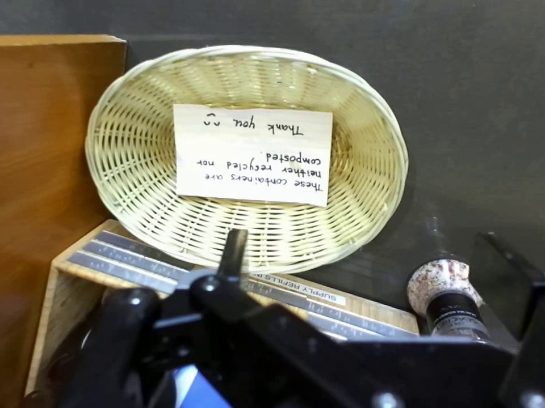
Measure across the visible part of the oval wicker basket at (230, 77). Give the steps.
Real span ≈ 23.1 cm
Opposite edges: (87, 134), (404, 181)
Apparent span = √((404 - 87)² + (181 - 134)²) = 320 px
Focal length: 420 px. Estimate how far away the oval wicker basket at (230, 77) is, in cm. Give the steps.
Depth = focal length · real span / apparent span = 420 · 23.1 / 320 = 30.3 cm
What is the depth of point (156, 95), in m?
0.315
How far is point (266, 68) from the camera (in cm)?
28.0
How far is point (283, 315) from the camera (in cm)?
9.4
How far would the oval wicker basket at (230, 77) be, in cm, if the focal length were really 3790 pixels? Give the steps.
Depth = focal length · real span / apparent span = 3790 · 23.1 / 320 = 273.6 cm
